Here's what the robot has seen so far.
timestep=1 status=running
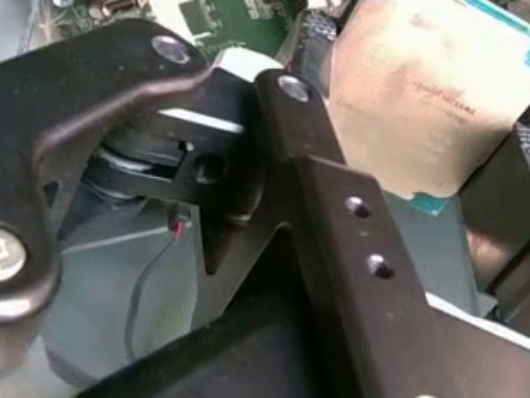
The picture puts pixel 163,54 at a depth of 105 mm.
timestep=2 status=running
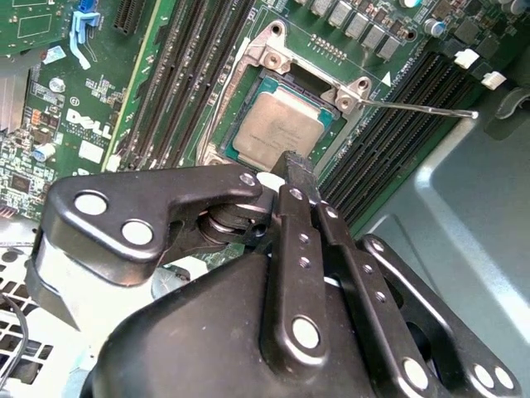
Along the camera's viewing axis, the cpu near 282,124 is 184 mm out.
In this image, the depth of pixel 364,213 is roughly 227 mm.
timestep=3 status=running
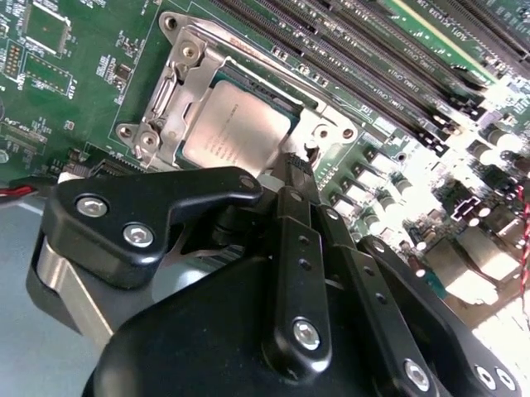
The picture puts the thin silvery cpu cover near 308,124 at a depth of 150 mm.
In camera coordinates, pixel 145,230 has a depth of 75 mm.
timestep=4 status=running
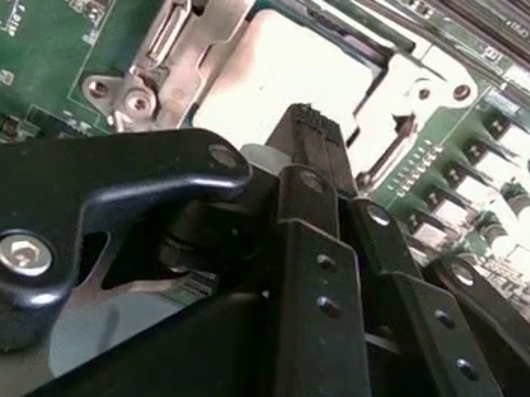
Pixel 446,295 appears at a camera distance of 104 mm.
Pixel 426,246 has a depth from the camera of 204 mm.
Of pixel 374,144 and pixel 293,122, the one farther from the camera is pixel 374,144.
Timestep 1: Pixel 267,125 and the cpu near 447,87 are 53 mm apart.
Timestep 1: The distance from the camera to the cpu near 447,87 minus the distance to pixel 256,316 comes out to 64 mm.
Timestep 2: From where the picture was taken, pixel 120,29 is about 156 mm away.
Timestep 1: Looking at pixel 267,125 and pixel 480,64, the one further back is pixel 480,64.
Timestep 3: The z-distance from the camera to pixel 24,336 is 132 mm.
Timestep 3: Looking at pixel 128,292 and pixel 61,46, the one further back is pixel 61,46.
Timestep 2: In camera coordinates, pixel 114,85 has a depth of 180 mm.
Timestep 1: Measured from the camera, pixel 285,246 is 90 mm away.
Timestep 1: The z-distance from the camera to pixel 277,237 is 92 mm.
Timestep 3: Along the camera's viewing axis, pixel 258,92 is 148 mm out.
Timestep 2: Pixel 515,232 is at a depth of 143 mm.
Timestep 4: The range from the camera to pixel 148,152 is 106 mm.
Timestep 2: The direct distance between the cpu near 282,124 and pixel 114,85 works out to 96 mm.
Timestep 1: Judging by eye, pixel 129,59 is 100 mm from the camera.
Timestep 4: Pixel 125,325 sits 209 mm from the camera.
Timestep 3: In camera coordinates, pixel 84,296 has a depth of 67 mm.
